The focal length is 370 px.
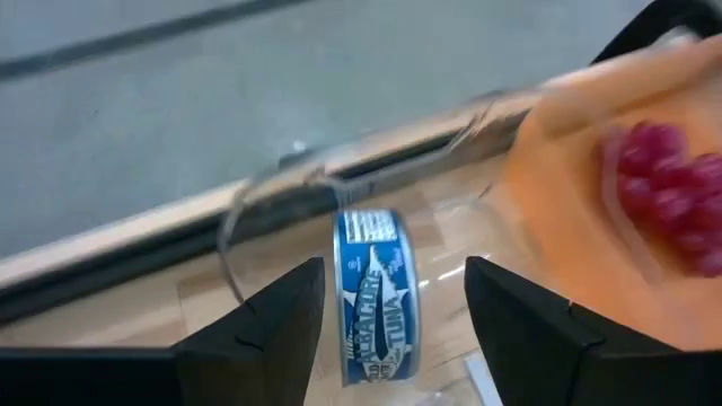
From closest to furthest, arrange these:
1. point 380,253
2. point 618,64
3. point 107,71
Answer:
point 380,253
point 618,64
point 107,71

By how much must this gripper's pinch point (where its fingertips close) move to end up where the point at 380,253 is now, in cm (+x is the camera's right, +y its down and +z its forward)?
(-0.3, 0.0, 4.0)

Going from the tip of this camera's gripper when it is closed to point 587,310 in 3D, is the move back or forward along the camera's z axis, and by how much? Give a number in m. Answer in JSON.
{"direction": "back", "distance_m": 0.037}

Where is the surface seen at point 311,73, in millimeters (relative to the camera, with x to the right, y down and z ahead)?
(-188, -476, 1314)

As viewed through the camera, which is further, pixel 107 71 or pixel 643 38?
pixel 107 71

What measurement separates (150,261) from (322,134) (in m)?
1.053

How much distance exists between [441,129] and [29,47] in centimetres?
178.5

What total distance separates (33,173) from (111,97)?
1.126 ft

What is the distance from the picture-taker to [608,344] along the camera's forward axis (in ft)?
0.193

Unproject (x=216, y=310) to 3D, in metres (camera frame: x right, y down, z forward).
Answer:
(-0.091, 0.064, 0.224)

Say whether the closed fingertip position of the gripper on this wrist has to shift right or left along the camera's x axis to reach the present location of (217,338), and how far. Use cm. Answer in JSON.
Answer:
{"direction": "left", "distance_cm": 3.4}

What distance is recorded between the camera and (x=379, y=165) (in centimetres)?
16.3

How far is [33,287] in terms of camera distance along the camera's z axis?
214 mm

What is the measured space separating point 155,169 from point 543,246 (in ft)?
4.085

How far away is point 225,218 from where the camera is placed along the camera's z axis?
0.752ft

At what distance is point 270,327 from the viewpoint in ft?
0.209

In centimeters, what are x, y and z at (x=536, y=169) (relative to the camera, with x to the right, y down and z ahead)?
(12.1, -2.5, 25.5)

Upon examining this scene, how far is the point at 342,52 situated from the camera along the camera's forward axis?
134.6cm

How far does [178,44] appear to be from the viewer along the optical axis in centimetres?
133.8

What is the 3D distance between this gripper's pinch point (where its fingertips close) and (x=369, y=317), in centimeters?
4.1

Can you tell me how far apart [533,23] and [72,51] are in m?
1.733

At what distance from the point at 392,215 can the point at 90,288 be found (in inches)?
7.59

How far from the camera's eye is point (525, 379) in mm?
76

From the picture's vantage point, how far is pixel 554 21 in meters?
1.423

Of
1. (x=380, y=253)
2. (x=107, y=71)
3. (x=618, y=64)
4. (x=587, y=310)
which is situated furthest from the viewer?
(x=107, y=71)

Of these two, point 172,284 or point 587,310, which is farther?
point 172,284
